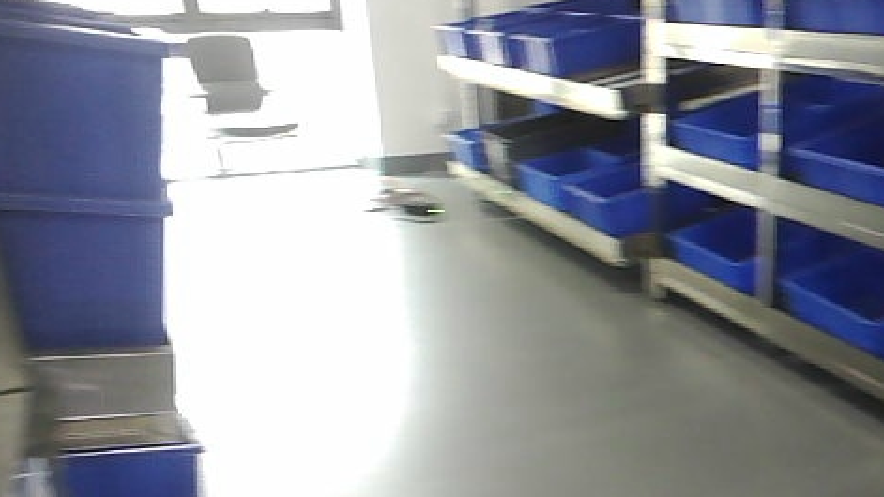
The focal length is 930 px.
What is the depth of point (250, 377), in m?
2.819
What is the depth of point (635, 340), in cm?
302.5
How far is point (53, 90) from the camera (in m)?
0.848
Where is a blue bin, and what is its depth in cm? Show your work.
Pixel: (81, 259)
Edges: (74, 347), (79, 199)
Span in the image = sqrt((79 - 74)**2 + (347 - 199)**2) = 148 px
Real span ~ 15.0 cm
Depth = focal length * real span / span in the image = 930 * 15.0 / 148 = 94.3 cm
